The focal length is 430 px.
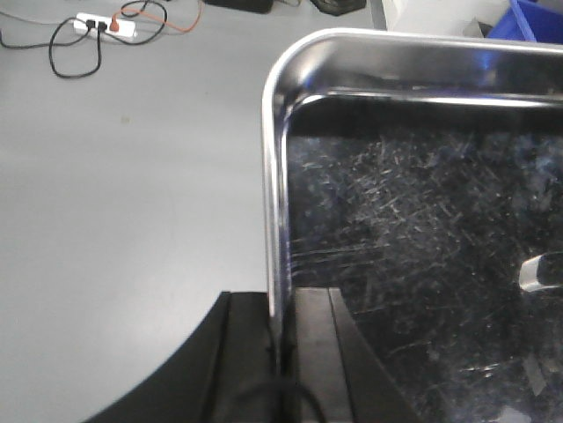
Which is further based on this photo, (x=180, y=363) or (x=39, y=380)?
(x=39, y=380)

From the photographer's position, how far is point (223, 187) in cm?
134.8

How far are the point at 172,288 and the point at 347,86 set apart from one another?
3.580 feet

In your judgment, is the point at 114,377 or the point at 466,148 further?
the point at 114,377

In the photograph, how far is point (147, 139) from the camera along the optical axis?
4.694ft

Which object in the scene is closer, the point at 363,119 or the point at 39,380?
the point at 363,119

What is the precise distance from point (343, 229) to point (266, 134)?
4.6 cm

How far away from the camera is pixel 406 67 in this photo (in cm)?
18.6

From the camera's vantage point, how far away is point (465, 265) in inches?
6.32

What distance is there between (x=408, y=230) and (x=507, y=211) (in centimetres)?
4.2

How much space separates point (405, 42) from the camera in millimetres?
184

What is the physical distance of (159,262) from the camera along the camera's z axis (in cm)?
122.8

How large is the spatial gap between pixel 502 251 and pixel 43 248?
123.8 centimetres

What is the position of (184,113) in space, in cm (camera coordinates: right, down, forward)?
(-29.2, -27.2, 151.2)

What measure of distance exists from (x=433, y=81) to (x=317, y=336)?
13.5 cm

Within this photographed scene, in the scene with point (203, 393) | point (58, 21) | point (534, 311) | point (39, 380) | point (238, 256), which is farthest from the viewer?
point (58, 21)

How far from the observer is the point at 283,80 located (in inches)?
7.02

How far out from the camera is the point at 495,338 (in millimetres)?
156

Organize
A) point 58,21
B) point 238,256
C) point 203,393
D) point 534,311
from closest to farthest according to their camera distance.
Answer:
point 203,393
point 534,311
point 238,256
point 58,21

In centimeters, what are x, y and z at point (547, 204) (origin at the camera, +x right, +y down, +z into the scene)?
(11.7, 0.5, 18.3)

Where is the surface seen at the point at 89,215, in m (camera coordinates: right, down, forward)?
(-0.476, 0.063, 1.164)

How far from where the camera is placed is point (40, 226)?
1.228 m

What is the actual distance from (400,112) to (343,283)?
0.240ft
